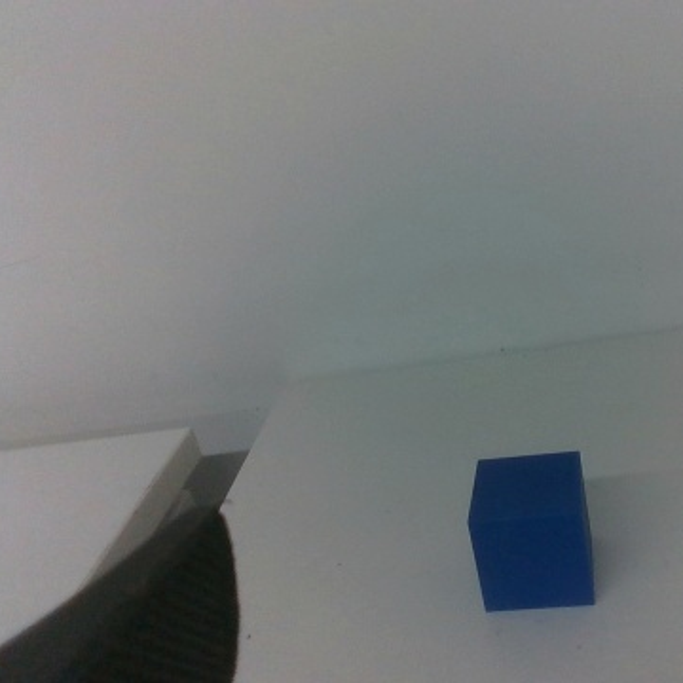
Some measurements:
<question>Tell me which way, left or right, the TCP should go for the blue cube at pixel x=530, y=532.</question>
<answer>right</answer>
